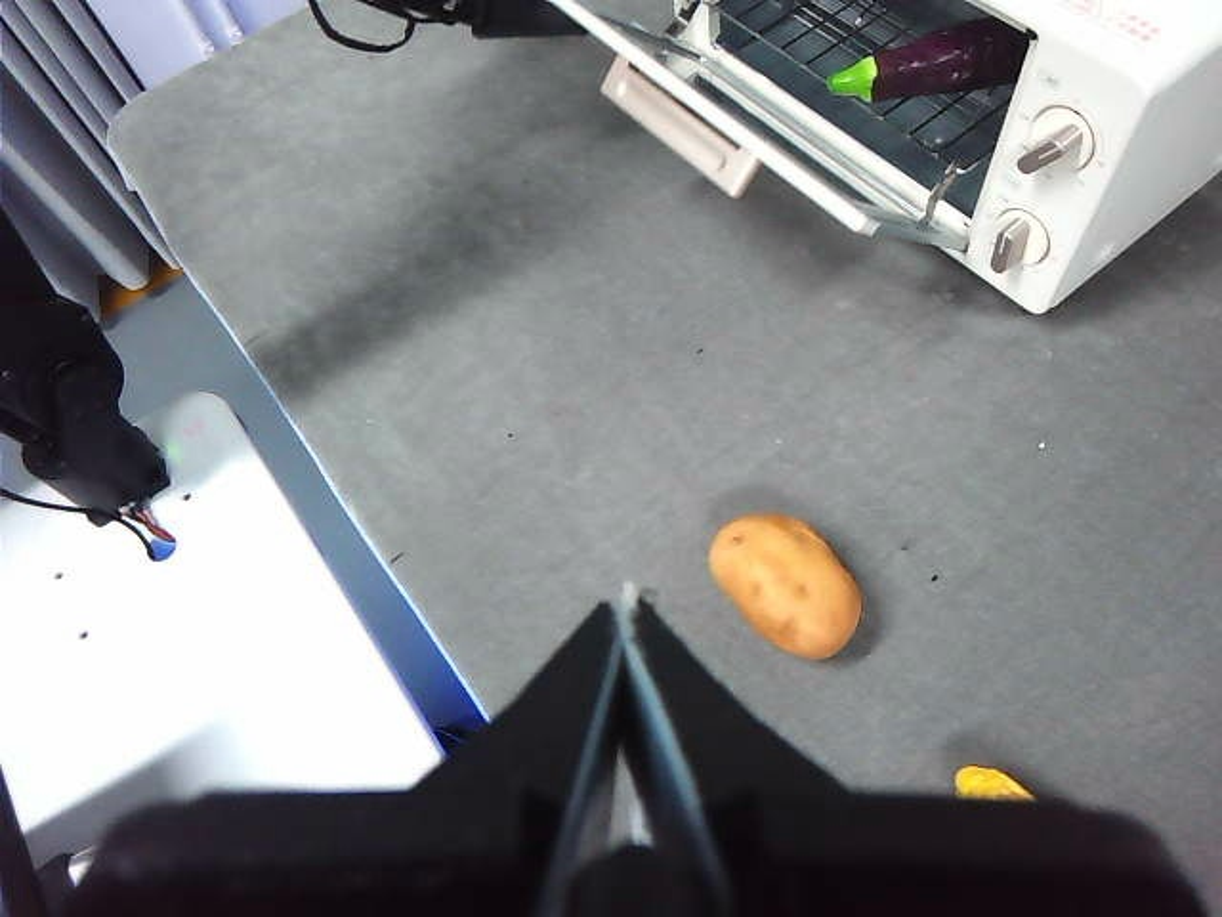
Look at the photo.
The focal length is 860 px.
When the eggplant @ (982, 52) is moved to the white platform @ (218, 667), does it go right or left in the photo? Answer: left
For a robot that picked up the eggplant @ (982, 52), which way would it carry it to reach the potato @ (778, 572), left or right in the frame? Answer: left
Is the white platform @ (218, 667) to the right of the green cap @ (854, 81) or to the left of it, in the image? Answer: left
